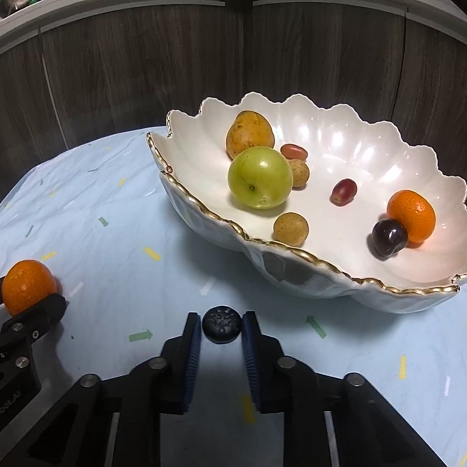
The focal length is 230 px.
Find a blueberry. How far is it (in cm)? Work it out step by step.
Position in the image: (222, 322)
Edge pixels: (221, 305), (221, 343)
Size in the image = 343 - 305 = 38 px
True size: about 2.0 cm
Distance from the camera = focal length * true size / size in the image = 230 * 2.0 / 38 = 12.1 cm
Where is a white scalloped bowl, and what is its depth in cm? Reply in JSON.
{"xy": [330, 249], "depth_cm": 14.9}
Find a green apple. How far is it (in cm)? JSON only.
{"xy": [259, 175], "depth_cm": 14.7}
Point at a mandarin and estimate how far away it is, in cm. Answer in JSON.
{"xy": [28, 281], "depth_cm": 10.9}
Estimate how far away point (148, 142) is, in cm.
12.6
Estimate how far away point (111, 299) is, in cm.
13.7
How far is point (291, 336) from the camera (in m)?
0.119
